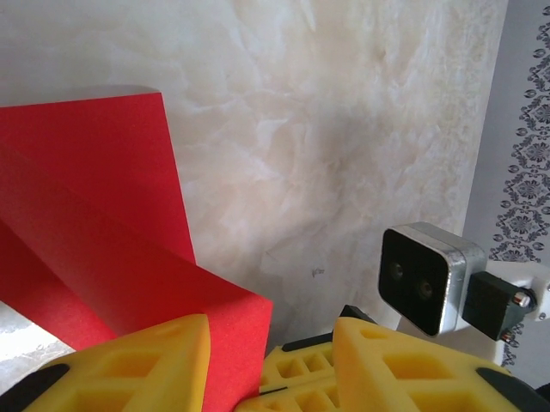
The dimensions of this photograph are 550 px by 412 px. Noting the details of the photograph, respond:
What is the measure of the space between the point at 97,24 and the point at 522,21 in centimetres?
64.0

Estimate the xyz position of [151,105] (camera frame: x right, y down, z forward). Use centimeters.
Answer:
(-4.0, -3.5, 11.3)

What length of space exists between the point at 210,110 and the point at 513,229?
1.958ft

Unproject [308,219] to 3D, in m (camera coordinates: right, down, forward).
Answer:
(0.023, 0.006, 0.203)

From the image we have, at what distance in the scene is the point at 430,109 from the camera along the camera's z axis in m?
0.325

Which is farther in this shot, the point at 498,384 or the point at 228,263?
the point at 228,263

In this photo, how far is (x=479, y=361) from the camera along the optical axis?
0.067 metres

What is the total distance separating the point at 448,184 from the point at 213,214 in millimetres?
380

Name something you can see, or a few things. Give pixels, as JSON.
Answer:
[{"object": "creased red paper", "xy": [104, 222]}]

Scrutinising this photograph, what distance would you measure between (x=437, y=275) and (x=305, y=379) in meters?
0.072

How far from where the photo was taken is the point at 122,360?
7.1 cm

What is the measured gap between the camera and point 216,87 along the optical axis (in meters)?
0.135

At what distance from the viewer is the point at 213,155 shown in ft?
0.461

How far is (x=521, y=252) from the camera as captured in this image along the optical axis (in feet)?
1.788

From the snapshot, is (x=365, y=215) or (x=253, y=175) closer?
(x=253, y=175)

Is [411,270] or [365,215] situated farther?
[365,215]

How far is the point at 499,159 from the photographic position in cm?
54.8

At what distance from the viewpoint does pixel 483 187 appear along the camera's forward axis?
567 mm
